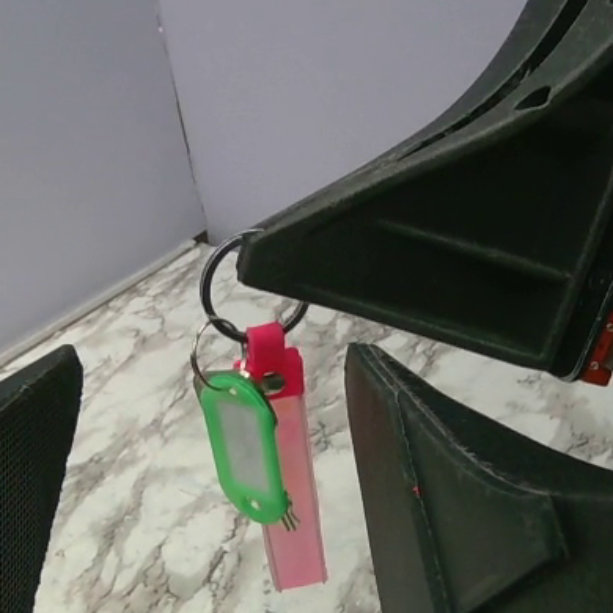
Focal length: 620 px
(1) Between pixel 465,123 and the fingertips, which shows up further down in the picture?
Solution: the fingertips
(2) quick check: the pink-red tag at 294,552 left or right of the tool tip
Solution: right
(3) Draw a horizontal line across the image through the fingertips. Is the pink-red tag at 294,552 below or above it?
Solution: below
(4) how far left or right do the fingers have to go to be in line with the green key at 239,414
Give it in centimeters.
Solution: right by 0.6
